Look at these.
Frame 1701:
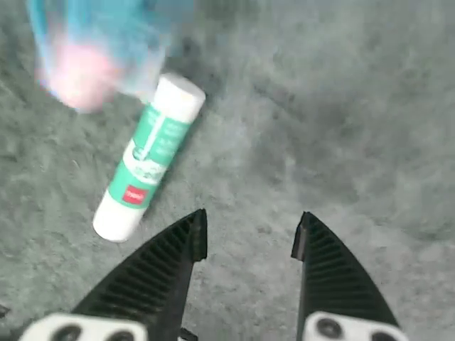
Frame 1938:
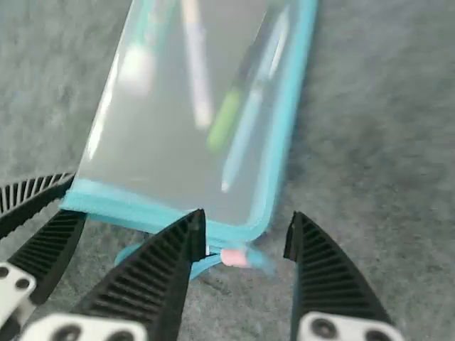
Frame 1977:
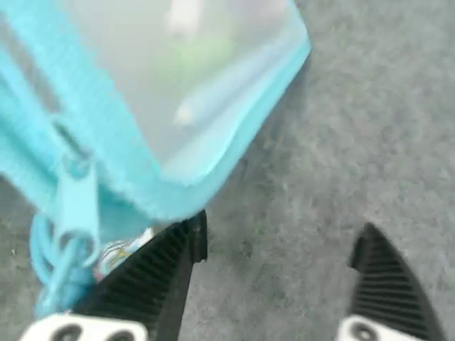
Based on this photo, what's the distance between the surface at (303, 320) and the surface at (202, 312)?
approx 0.07m
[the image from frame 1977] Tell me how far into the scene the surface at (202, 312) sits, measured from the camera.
About 0.20m from the camera.
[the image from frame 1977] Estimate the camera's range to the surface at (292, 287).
0.21m or so.
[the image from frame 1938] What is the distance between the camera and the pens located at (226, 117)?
0.27m.
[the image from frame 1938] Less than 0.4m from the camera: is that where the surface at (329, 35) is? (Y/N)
Y
